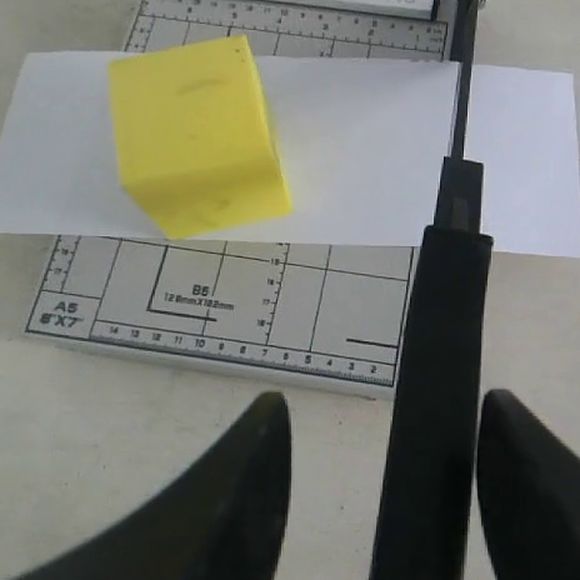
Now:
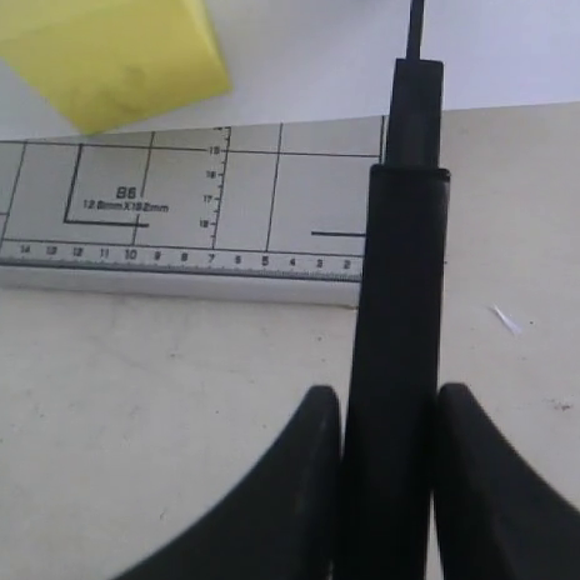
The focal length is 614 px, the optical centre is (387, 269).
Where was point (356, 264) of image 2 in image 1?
[381, 369]
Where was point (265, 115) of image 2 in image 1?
[318, 237]
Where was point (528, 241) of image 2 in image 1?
[523, 356]
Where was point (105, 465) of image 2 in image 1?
hidden
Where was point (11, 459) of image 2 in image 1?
[74, 501]
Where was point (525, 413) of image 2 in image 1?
hidden
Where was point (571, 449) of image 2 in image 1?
hidden
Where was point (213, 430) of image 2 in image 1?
hidden
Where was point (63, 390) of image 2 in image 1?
[123, 446]
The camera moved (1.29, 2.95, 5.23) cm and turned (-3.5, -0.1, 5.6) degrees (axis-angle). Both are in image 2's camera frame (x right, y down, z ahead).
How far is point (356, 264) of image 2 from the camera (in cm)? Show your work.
Same point in image 1: (381, 369)
Lens distortion: small
Corrected for the turn = (381, 369) rotated by (3.5, 0.1, -5.6) degrees = (390, 331)
Parallax in y = 331 − 264 = 67 px
Pixels from centre = 331 − 269 = 62 px
Depth = (focal length × move down − pixels from centre × move ahead) / parallax = (614 × 2.95 − 62 × 5.23) / 67 = (1811.3 − 324.26) / 67 = 1487.04 / 67 = 22.2 cm
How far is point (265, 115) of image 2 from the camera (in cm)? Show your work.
Same point in image 1: (318, 237)
Lens distortion: small
Corrected for the turn = (318, 237) rotated by (3.5, 0.1, -5.6) degrees = (314, 206)
Parallax in y = 206 − 115 = 91 px
Pixels from centre = 206 − 269 = -63 px
Depth = (focal length × move down − pixels from centre × move ahead) / parallax = (614 × 2.95 − (-63) × 5.23) / 91 = (1811.3 − (-329.49)) / 91 = 2140.79 / 91 = 23.5 cm
